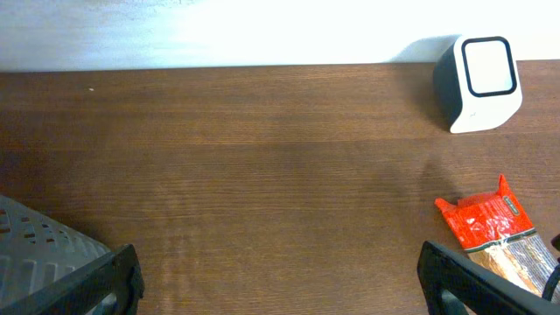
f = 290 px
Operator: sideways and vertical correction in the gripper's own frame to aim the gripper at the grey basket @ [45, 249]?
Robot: left: 18.2 cm, down: 8.7 cm
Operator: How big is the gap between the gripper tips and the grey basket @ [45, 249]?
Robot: 22.2 cm
